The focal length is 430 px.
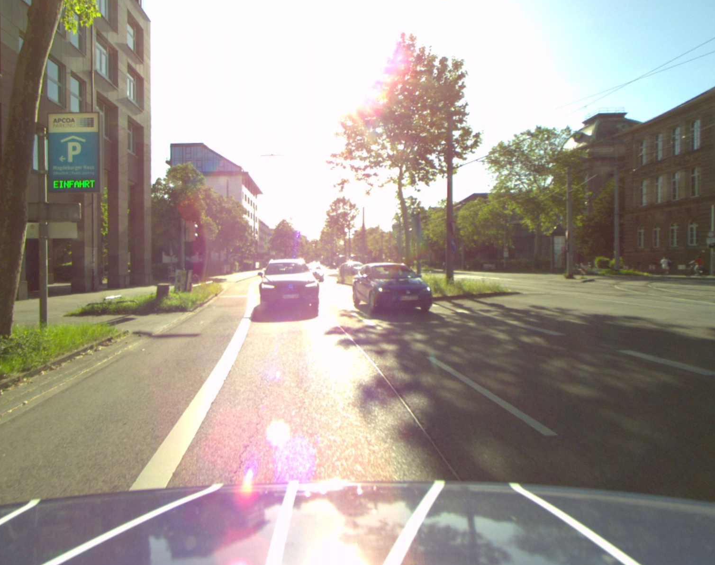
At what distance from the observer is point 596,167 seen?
79.2 m

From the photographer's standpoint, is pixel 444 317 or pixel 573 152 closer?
pixel 444 317

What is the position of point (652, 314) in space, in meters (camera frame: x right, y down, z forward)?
(7.51, 0.82, 12.69)

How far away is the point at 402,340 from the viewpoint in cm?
917

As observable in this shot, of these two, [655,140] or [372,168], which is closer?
[372,168]

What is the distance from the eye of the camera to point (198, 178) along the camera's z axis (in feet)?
129

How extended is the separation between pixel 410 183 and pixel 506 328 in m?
18.7

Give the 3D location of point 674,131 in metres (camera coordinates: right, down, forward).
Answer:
(31.81, -15.73, 49.51)

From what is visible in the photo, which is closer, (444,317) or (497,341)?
(497,341)

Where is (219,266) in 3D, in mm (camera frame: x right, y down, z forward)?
(-16396, -1859, 48155)

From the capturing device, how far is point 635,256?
5441cm

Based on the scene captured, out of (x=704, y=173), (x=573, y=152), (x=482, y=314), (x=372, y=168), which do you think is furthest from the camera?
(x=573, y=152)

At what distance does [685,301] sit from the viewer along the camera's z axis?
16341 millimetres

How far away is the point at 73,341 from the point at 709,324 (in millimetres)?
13527

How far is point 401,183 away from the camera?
78.2 ft

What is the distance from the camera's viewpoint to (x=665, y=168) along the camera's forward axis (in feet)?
165

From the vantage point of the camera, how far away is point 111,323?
11033 millimetres

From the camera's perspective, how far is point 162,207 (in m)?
35.3

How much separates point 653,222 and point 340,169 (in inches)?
1653

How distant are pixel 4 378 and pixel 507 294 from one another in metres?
16.8

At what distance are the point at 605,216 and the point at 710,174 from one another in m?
14.2

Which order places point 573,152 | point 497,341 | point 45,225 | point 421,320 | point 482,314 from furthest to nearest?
point 573,152 > point 482,314 > point 421,320 > point 497,341 > point 45,225

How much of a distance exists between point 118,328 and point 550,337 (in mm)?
9911
